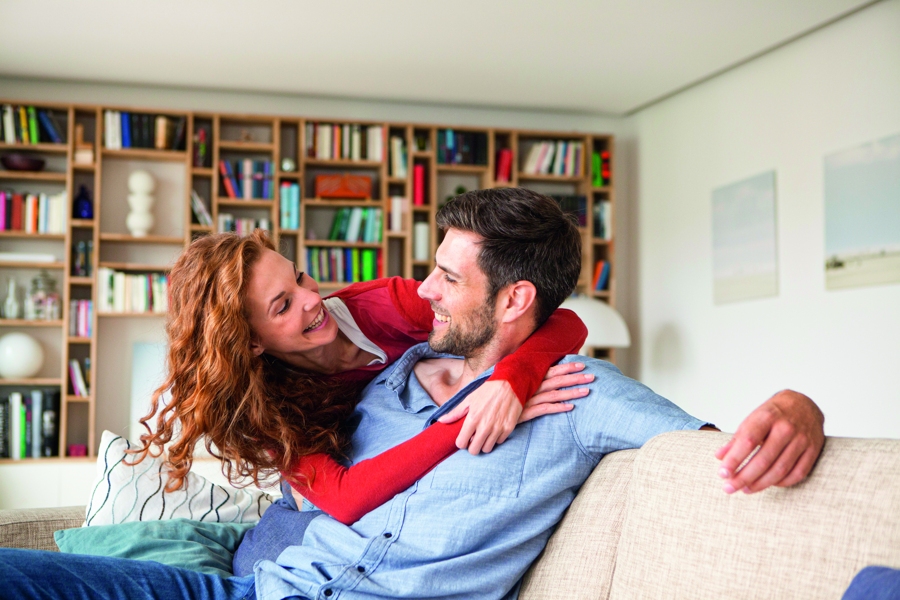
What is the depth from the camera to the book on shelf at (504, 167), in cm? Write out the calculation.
Edge pixels: (505, 148), (502, 182)
Actual size across the view ≈ 24.7 cm
Size in pixels = √((505 − 502)² + (182 − 148)²) = 34 px
Focal length ≈ 720 px
Distance from the camera = focal length × actual size / size in pixels = 720 × 24.7 / 34 = 523.1 cm
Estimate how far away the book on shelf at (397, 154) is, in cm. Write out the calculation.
Edge pixels: (398, 136), (399, 178)
Actual size across the view ≈ 29.7 cm
Size in pixels = √((399 − 398)² + (178 − 136)²) = 42 px
Distance from the camera = focal length × actual size / size in pixels = 720 × 29.7 / 42 = 509.1 cm
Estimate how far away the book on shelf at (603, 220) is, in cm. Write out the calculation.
Edge pixels: (604, 200), (605, 239)
Actual size across the view ≈ 29.2 cm
Size in pixels = √((605 − 604)² + (239 − 200)²) = 39 px
Distance from the camera = focal length × actual size / size in pixels = 720 × 29.2 / 39 = 539.1 cm
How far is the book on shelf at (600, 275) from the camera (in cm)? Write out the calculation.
Edge pixels: (604, 260), (598, 290)
Actual size across the view ≈ 22.4 cm
Size in pixels = √((604 − 598)² + (290 − 260)²) = 31 px
Distance from the camera = focal length × actual size / size in pixels = 720 × 22.4 / 31 = 520.3 cm
